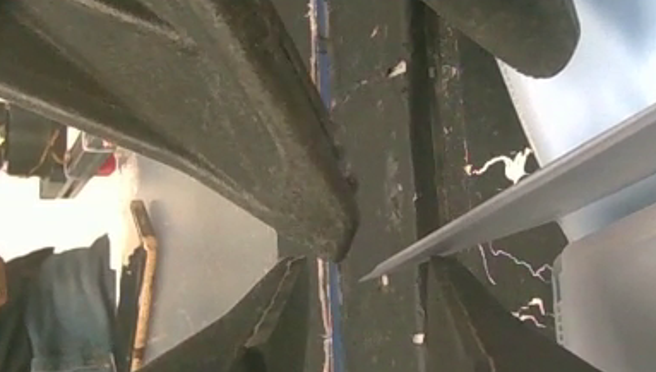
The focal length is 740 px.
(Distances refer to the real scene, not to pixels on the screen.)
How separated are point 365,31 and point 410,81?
0.040 meters

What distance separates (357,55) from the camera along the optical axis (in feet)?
0.981

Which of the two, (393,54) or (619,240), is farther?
(393,54)

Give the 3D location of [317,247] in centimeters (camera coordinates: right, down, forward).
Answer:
(-0.1, 0.9, 10.9)

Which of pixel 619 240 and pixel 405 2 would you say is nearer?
pixel 619 240

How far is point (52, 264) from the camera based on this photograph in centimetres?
107.9

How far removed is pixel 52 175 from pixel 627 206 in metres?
0.932

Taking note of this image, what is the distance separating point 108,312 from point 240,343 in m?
0.934

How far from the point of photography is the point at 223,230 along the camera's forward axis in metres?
0.448

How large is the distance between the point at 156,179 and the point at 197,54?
53.1cm

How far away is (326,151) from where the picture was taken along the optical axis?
99 millimetres

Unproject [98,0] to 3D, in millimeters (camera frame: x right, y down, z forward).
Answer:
(-31, -25, 101)

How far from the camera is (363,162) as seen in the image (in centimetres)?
29.3

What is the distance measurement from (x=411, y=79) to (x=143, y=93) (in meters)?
0.162

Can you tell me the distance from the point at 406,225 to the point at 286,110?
0.173m

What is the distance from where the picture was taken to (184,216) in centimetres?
53.4

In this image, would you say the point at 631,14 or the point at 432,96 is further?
the point at 432,96

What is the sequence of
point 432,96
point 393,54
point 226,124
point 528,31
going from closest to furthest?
point 226,124 < point 528,31 < point 432,96 < point 393,54

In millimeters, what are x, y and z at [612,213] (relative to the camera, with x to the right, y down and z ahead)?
(63, 6, 160)

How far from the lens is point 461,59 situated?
23.3 cm

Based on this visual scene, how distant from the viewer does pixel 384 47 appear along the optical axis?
0.279m

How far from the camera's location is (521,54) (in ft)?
0.478

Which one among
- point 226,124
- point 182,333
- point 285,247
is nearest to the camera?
point 226,124
